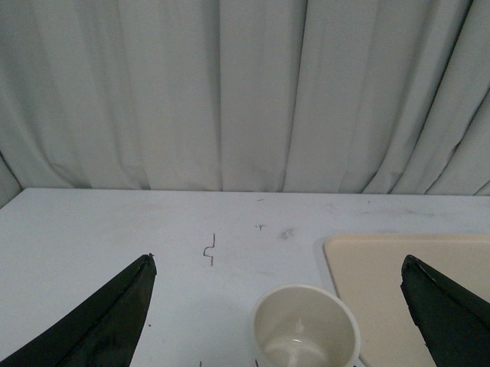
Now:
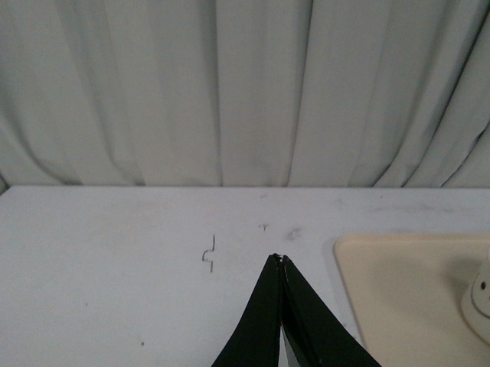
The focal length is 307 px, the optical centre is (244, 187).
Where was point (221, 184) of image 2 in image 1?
[221, 189]
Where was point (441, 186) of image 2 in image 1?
[424, 193]
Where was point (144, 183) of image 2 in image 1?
[149, 187]
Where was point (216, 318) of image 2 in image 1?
[216, 304]
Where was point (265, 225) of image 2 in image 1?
[261, 225]
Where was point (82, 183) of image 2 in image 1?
[91, 187]
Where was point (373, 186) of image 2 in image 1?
[361, 192]
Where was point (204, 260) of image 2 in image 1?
[205, 255]
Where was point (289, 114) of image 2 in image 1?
[284, 124]
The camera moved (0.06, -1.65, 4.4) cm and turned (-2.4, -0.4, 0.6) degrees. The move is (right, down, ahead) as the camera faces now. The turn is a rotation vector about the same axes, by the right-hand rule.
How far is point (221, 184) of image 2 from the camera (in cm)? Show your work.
In image 1: (221, 189)
Lens distortion: small
With the camera's turn undone = (221, 189) rotated by (2.4, 0.4, -0.6) degrees = (223, 176)
Shift in y = 176 - 184 = -8 px, too small to triangulate
Depth by eye ≈ 56.3 cm
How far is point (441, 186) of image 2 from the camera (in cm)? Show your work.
In image 1: (424, 193)
Lens distortion: small
With the camera's turn undone = (424, 193) rotated by (2.4, 0.4, -0.6) degrees = (427, 178)
Shift in x = 427 - 441 = -14 px
Pixels from centre = 427 - 244 = 183 px
Depth = (focal length × move right - pixels from centre × move ahead) / shift = (307 × 0.06 - 183 × 4.4) / (-14) = (18.42 - 805.2) / (-14) = -786.78 / (-14) = 56.2 cm
